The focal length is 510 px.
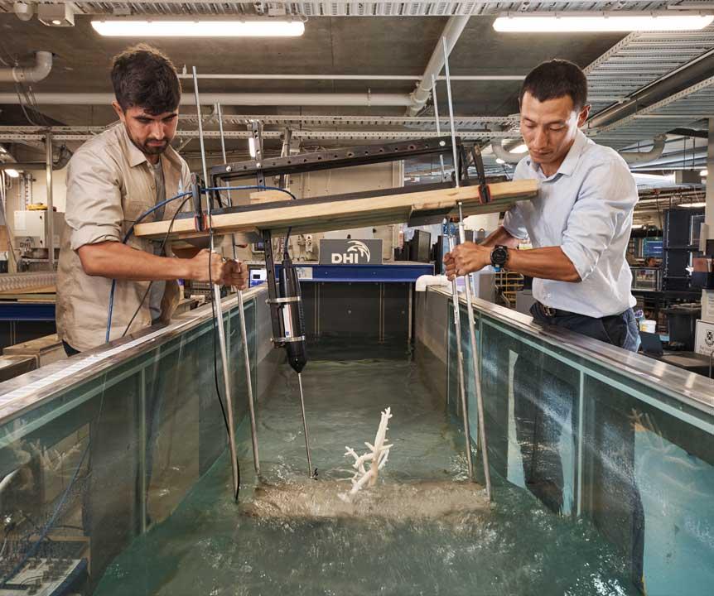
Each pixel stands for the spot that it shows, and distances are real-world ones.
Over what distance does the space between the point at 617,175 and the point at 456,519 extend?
1.09 meters

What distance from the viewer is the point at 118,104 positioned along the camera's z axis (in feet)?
4.68

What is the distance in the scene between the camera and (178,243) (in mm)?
1650

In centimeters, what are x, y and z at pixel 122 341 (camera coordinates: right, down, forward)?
(-62, 11, 133)

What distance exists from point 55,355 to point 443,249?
405cm

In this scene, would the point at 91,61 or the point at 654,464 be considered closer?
the point at 654,464

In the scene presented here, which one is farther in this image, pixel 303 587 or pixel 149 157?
pixel 149 157

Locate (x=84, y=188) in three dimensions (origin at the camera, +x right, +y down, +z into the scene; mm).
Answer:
(-721, -291, 1340)

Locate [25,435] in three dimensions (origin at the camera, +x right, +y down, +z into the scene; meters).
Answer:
(-0.56, 0.23, 0.86)

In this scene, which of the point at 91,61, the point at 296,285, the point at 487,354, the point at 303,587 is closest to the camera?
the point at 303,587

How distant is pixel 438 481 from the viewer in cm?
174

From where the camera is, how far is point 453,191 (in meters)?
1.35

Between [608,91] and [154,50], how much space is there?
4.81 m

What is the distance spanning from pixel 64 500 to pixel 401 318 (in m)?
5.15

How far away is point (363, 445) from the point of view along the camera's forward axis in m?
2.63

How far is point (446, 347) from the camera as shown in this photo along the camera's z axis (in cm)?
339

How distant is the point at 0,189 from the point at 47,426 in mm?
3564

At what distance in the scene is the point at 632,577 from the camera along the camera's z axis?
3.82 feet

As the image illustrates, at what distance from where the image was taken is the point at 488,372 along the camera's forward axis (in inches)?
84.6

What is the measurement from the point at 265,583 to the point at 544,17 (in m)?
3.62

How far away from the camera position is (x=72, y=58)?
5.34m

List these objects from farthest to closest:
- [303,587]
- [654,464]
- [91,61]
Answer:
1. [91,61]
2. [303,587]
3. [654,464]

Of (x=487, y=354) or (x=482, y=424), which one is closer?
(x=482, y=424)
